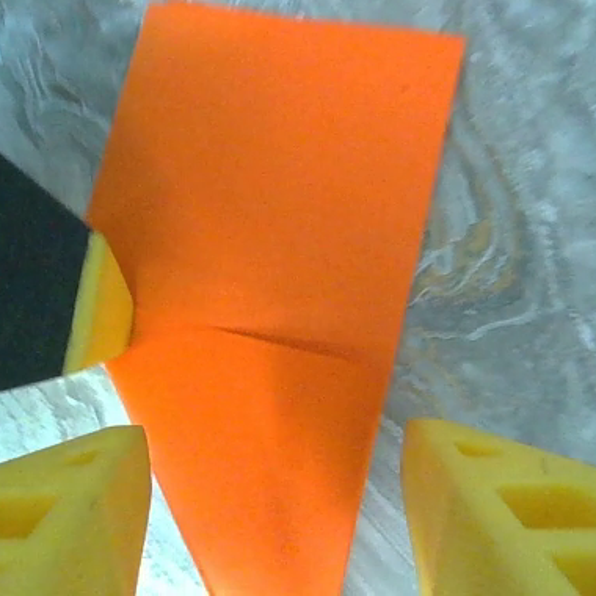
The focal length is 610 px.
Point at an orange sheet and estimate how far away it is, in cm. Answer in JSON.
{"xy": [259, 204], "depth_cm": 18.0}
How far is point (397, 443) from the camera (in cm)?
16.3
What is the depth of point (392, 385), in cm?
16.6
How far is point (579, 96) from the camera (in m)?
0.172
